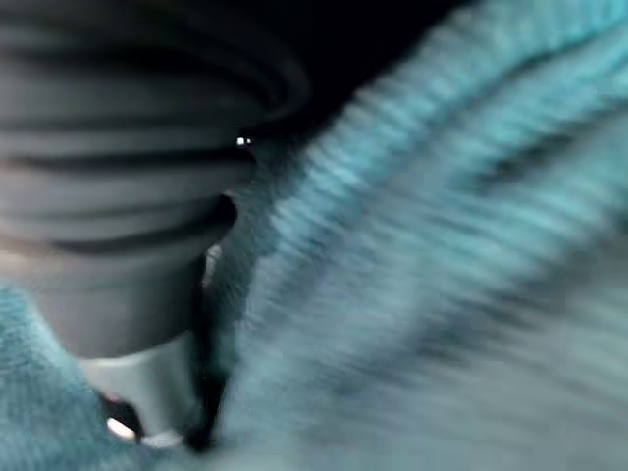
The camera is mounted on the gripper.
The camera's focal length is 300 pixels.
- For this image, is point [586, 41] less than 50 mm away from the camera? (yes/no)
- No.
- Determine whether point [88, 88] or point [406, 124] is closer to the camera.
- Point [88, 88] is closer to the camera.
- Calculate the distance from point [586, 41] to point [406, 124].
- Just about 67 mm.
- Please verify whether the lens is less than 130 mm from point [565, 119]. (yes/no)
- Yes.
